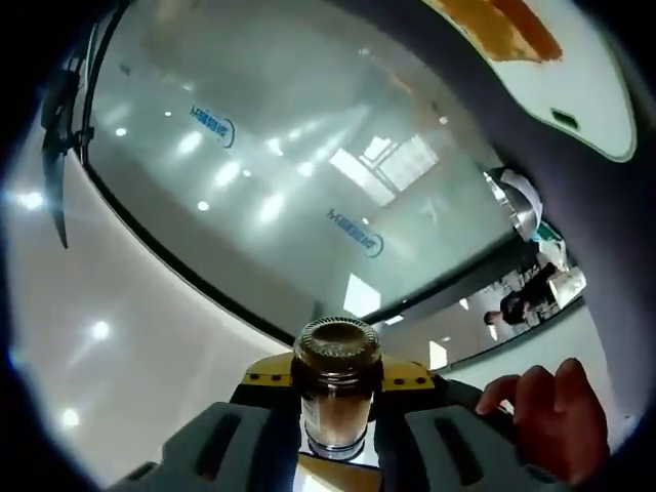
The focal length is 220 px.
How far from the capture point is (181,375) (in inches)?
36.07

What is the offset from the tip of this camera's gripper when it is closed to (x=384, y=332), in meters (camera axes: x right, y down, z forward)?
(0.229, 0.368, 0.951)

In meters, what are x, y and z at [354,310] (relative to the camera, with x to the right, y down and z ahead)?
(0.074, 0.290, 1.070)

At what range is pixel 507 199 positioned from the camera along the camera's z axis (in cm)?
35.0

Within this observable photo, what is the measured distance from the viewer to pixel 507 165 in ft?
1.426

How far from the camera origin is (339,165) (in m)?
0.619

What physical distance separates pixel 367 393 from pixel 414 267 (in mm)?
797

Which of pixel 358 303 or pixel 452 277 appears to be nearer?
pixel 452 277

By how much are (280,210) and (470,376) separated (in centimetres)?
170.4

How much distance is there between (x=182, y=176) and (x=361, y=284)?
0.933m

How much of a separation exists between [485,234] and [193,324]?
64.57 inches

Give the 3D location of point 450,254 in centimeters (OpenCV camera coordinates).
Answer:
(42.6, 0.8, 75.6)

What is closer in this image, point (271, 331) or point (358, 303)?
point (358, 303)

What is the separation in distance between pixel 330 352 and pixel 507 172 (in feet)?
1.660

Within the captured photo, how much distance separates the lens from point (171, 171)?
27.88 inches

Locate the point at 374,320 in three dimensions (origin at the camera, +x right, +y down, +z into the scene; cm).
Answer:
(17.8, 34.2, 105.2)

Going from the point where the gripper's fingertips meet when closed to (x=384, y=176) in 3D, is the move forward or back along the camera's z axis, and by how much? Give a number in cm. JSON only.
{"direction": "forward", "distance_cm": 49.1}

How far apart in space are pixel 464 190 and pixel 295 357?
27.66 inches

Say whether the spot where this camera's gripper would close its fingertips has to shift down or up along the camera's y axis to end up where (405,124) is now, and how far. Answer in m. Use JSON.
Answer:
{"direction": "up", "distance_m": 0.411}

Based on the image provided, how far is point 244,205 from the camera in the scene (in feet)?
2.536

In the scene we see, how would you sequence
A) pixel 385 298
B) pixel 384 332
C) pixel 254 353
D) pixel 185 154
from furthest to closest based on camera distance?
pixel 254 353 > pixel 384 332 > pixel 385 298 > pixel 185 154

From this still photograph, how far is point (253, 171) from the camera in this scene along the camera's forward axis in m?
0.670

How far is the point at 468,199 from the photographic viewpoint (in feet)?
1.997

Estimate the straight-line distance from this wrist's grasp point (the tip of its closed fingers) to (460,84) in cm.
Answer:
50.0

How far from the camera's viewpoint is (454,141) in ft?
1.659

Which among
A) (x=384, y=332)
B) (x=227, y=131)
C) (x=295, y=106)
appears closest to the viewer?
(x=295, y=106)
